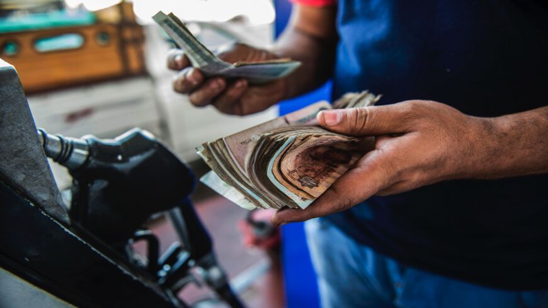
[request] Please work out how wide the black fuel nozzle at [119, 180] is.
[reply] Roughly 9.7 cm
